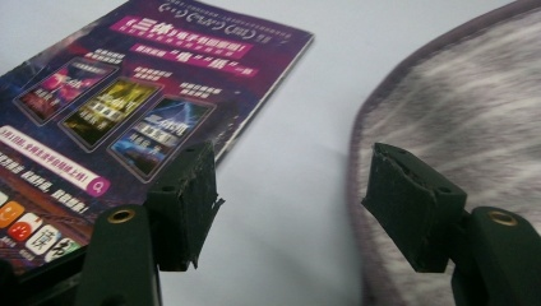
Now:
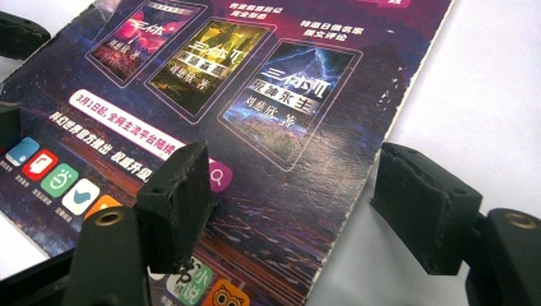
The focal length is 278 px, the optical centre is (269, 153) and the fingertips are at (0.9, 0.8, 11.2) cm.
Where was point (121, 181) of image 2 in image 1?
[26, 191]
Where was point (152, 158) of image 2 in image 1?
[53, 175]
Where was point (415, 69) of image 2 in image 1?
[245, 117]
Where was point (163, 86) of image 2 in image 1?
[73, 125]
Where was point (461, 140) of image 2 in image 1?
[266, 164]
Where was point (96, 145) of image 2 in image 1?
[11, 167]
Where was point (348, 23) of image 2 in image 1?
[212, 85]
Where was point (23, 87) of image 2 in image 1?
out of view
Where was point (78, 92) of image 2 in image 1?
[3, 127]
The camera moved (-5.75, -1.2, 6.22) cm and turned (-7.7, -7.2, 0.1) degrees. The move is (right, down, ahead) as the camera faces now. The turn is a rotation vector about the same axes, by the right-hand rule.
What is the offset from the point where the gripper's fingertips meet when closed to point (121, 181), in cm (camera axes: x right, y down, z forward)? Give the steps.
Same point in image 1: (26, 191)
Lens distortion: small
Corrected for the turn = (26, 191) rotated by (7.7, 7.2, -0.1) degrees = (84, 152)
Parallax in x = 84 - 121 = -37 px
Pixels from centre = 84 - 269 = -185 px
Depth = (focal length · move right - pixels from centre · move ahead) / parallax = (278 · (-5.75) - (-185) · 6.22) / (-37) = (-1598.5 - (-1150.7)) / (-37) = -447.8 / (-37) = 12.1 cm
Right of the camera = (x - centre x) · depth / focal length = (121 - 269) · 12.1 / 278 = -6.4 cm
Down from the camera = (y - centre y) · depth / focal length = (181 - 153) · 12.1 / 278 = 1.2 cm
From the fingertips = (right, down, depth) - fingertips = (-6.4, 1.2, 12.1) - (0.9, 0.8, 11.2) = (-7.3, 0.4, 0.9) cm
Between the fingers? no
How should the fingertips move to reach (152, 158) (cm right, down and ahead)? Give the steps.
Same point in image 1: (53, 175)
Lens distortion: small
Corrected for the turn = (53, 175) rotated by (7.7, 7.2, -0.1) degrees = (105, 138)
Parallax in x = 105 - 152 = -47 px
Pixels from centre = 105 - 269 = -164 px
Depth = (focal length · move right - pixels from centre · move ahead) / parallax = (278 · (-5.75) - (-164) · 6.22) / (-47) = (-1598.5 - (-1020.08)) / (-47) = -578.42 / (-47) = 12.3 cm
Right of the camera = (x - centre x) · depth / focal length = (152 - 269) · 12.3 / 278 = -5.2 cm
Down from the camera = (y - centre y) · depth / focal length = (158 - 153) · 12.3 / 278 = 0.2 cm
From the fingertips = (right, down, depth) - fingertips = (-5.2, 0.2, 12.3) - (0.9, 0.8, 11.2) = (-6.1, -0.6, 1.1) cm
Between the fingers? no
